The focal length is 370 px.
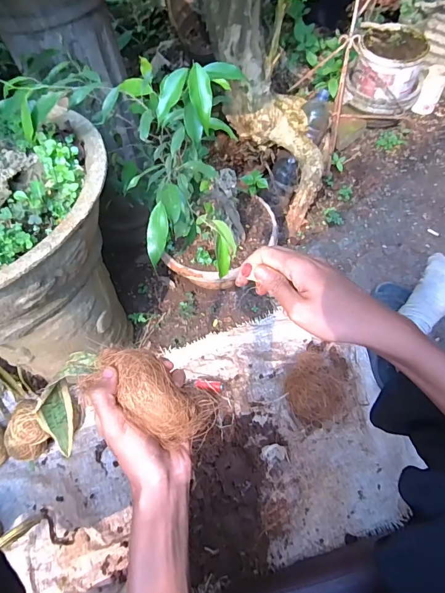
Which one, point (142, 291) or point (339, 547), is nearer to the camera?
point (339, 547)

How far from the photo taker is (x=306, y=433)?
69.3 cm

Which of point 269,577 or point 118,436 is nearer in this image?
point 118,436

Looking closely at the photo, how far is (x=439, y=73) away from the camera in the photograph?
1.070 metres

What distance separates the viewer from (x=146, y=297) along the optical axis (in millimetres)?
853

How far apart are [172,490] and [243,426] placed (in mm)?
410

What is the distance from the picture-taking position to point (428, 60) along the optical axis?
3.705 ft

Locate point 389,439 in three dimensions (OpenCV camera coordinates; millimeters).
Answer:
(296, 254, 655)

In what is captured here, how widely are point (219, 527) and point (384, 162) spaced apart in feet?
3.326

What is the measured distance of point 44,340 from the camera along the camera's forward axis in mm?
555

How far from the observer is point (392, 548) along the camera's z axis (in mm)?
364

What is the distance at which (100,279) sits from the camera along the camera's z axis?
603 millimetres

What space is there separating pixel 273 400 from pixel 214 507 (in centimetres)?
21.6

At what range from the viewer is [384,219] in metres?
0.965

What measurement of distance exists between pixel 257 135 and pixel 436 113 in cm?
65.3

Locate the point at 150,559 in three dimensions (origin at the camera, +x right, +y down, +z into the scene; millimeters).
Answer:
(-59, 216, 304)

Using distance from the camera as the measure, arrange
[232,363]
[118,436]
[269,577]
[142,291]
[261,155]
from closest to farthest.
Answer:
[118,436] → [269,577] → [232,363] → [142,291] → [261,155]

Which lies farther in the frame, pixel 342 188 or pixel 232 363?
pixel 342 188

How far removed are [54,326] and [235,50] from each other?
66.7 centimetres

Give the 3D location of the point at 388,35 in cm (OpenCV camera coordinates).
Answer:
(43.9, -69.0, 97.6)

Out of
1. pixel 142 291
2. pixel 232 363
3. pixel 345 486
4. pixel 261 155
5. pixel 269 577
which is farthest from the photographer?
pixel 261 155

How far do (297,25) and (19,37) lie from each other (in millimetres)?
940

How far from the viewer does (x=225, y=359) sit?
77.5cm
